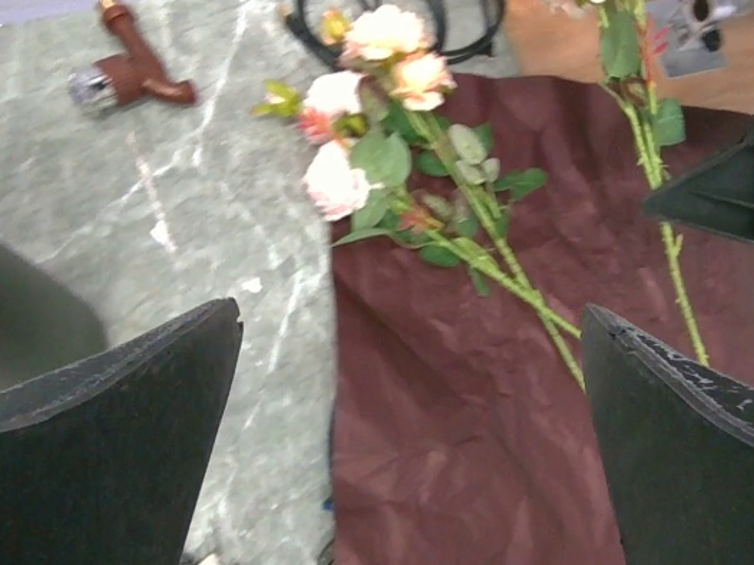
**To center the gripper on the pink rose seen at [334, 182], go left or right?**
left

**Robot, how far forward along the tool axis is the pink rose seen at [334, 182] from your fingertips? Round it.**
27 centimetres

